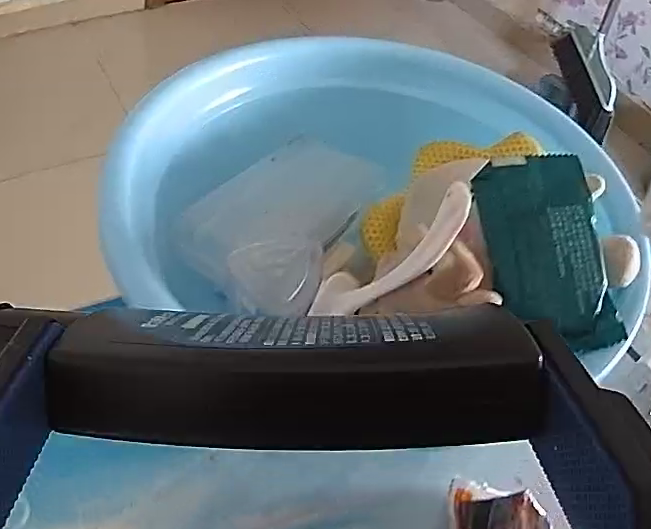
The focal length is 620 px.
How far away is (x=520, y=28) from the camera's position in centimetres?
167.2

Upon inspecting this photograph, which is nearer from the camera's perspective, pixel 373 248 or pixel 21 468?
pixel 21 468

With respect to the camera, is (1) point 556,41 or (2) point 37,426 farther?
(1) point 556,41

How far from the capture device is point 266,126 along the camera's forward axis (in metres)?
0.335

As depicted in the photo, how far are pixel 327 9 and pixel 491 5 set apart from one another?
0.518m

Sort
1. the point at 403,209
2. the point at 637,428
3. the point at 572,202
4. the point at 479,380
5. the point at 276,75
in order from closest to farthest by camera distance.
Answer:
the point at 637,428
the point at 479,380
the point at 572,202
the point at 403,209
the point at 276,75

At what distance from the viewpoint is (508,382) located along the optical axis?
10.2 cm

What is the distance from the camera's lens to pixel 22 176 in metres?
1.088

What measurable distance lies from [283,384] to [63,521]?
193 millimetres

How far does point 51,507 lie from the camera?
0.236 metres

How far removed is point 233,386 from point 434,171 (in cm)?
21.1

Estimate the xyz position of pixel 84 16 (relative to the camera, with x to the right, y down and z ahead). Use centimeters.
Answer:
(-65.3, -65.4, 147.1)

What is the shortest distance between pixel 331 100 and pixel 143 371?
27.8cm

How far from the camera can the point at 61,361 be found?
3.89 inches

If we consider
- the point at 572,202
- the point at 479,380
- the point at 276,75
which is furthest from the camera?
the point at 276,75

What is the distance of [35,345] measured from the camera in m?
0.098

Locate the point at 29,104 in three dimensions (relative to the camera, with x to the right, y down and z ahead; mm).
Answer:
(-664, -341, 1230)

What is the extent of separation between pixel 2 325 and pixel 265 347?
0.055m

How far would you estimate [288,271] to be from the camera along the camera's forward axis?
0.782 ft

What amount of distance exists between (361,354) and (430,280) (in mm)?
120

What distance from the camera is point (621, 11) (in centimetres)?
137.1

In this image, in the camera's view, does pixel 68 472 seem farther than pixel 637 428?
Yes

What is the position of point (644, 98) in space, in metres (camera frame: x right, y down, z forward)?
(0.847, -0.400, 1.421)
